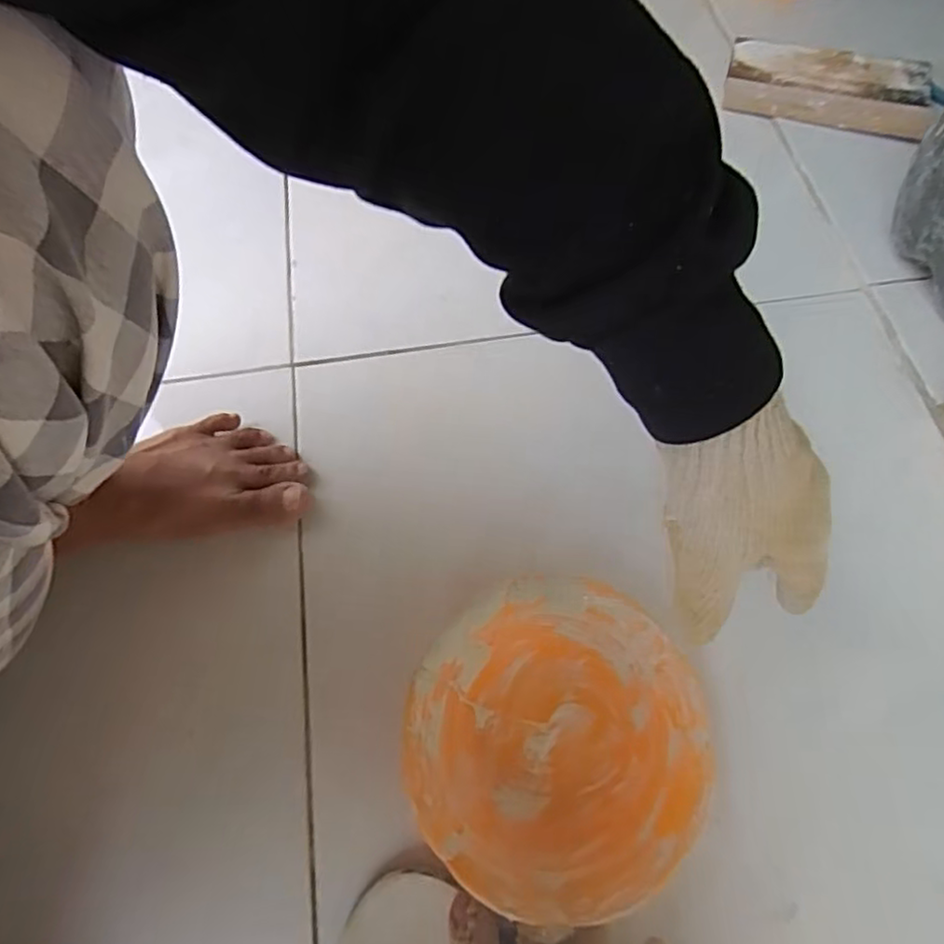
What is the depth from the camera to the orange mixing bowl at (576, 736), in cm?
38.0
